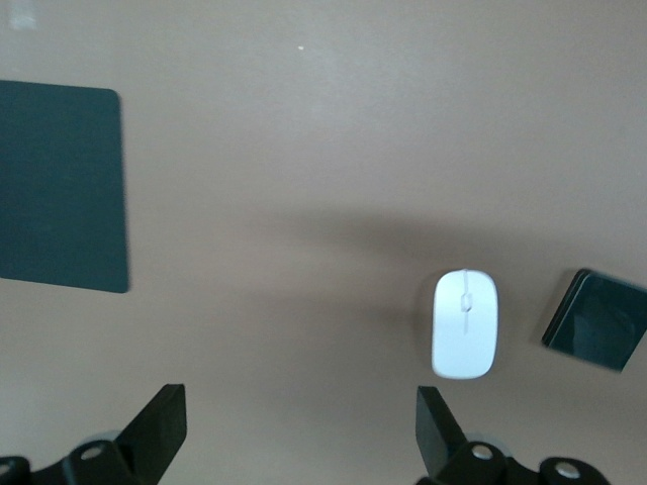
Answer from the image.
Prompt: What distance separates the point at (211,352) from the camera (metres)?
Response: 0.433 metres, roughly.

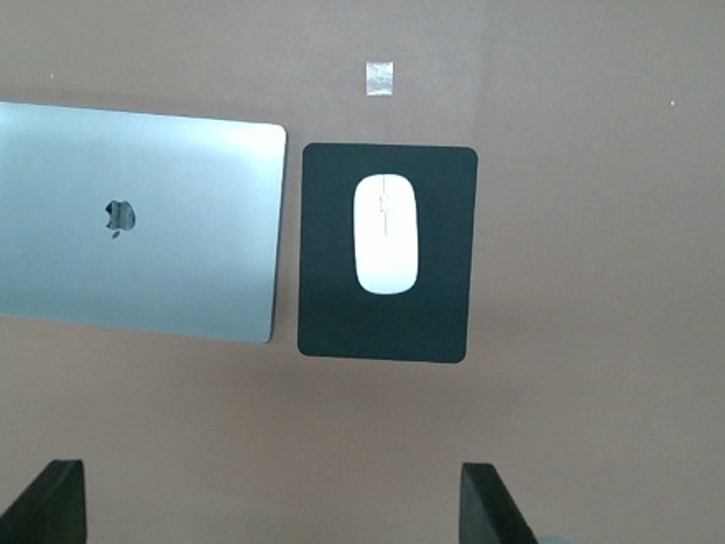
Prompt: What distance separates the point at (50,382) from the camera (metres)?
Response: 0.636 metres, roughly.

